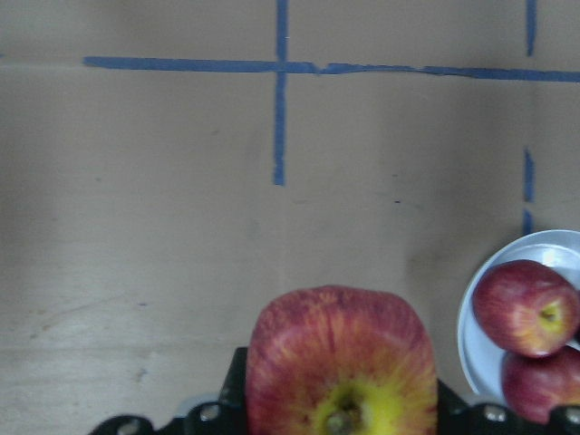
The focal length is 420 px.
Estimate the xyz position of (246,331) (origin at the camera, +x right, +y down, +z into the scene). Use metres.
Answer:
(-0.039, 0.098, 0.367)

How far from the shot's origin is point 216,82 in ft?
1.172

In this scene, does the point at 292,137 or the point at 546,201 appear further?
the point at 546,201

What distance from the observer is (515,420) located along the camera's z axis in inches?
4.25

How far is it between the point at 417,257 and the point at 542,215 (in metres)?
0.128

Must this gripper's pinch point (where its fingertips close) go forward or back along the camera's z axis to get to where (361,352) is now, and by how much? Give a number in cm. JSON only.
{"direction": "back", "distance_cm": 4.9}

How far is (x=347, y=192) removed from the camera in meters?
0.373

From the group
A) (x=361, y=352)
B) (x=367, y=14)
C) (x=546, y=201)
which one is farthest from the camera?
(x=546, y=201)

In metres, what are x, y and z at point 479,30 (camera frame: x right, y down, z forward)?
(0.172, -0.172, 0.382)

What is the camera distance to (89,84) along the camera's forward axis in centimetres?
34.6

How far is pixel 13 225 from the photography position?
34.3 cm

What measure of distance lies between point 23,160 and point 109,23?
0.133 meters

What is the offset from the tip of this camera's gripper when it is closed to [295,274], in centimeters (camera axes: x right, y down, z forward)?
(-0.8, -0.9, 21.0)

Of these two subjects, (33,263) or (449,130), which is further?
(449,130)

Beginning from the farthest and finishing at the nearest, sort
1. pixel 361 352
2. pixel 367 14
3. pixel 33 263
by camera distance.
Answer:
pixel 367 14 → pixel 33 263 → pixel 361 352

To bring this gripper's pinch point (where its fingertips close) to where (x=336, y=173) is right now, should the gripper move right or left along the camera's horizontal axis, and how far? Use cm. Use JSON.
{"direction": "right", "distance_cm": 2.8}

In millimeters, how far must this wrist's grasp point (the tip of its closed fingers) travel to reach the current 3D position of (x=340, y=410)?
51

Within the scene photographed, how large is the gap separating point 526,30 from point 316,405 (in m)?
0.414

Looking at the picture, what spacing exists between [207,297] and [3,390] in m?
0.183

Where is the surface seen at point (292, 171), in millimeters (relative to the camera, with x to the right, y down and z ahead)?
(1, -41, 367)

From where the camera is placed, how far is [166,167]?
355mm

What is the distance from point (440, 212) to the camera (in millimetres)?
383

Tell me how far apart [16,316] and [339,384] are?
1.109 feet

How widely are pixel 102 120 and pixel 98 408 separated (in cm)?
24.2

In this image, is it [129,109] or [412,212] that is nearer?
[129,109]

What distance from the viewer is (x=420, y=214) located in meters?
0.381

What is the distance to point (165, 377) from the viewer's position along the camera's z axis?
0.361 metres
